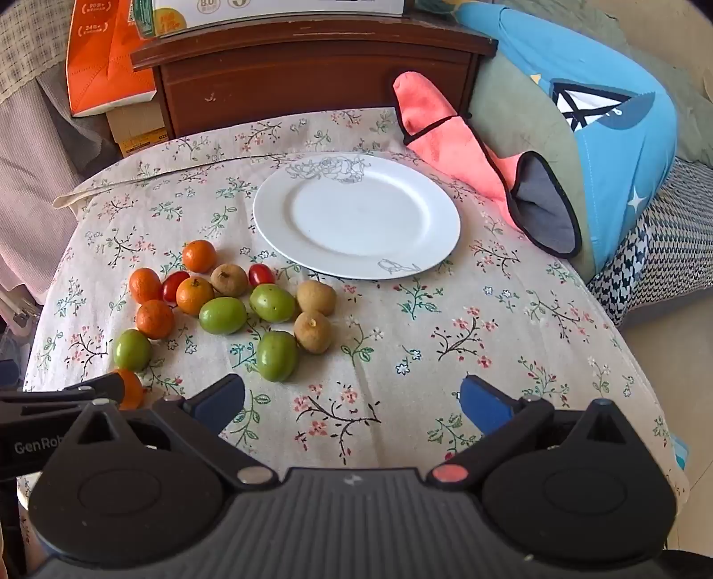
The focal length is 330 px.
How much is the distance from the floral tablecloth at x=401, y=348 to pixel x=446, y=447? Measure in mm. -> 80
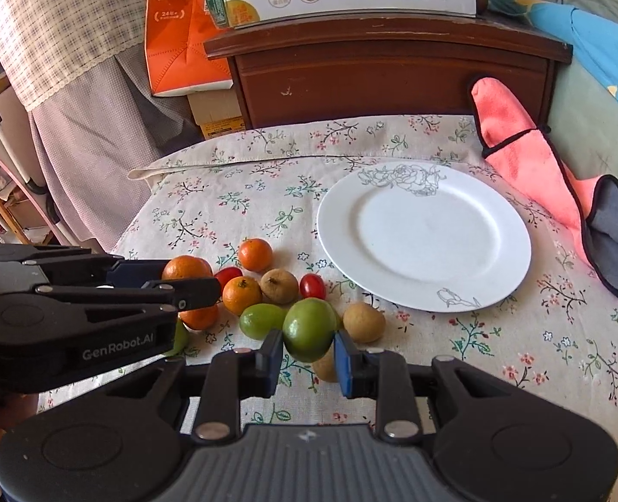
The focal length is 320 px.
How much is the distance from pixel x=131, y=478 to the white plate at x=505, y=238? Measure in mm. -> 314
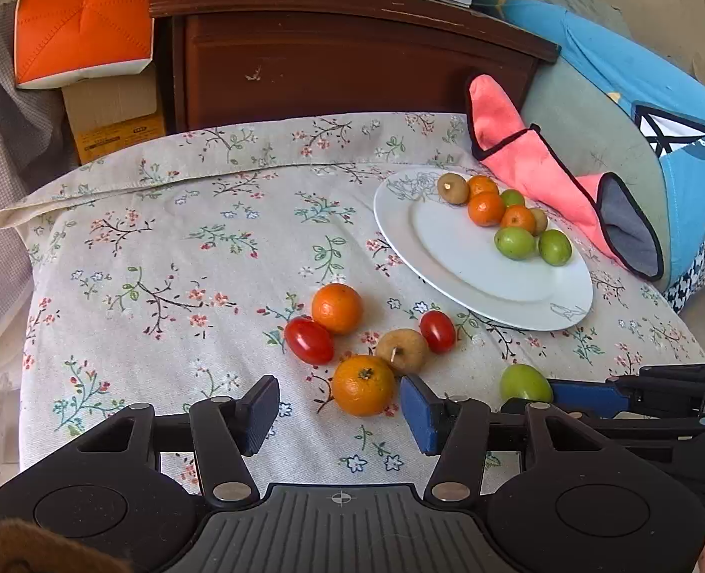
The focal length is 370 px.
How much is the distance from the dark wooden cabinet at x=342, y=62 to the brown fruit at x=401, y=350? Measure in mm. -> 292
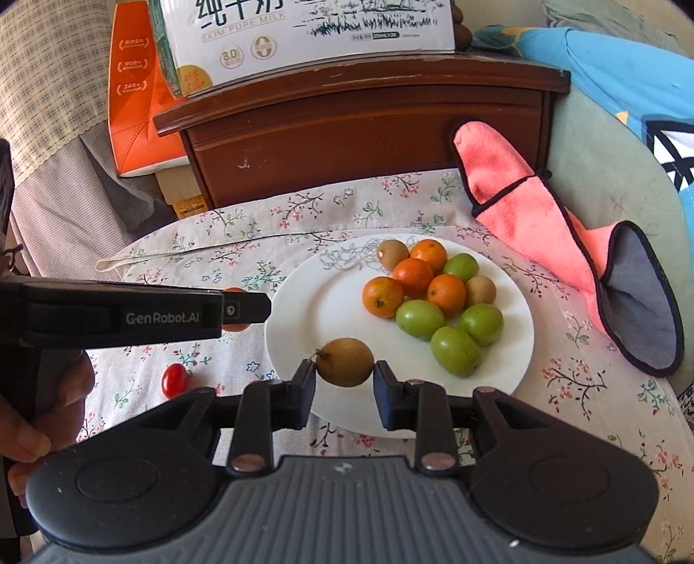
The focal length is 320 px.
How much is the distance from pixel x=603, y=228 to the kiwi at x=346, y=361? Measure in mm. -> 286
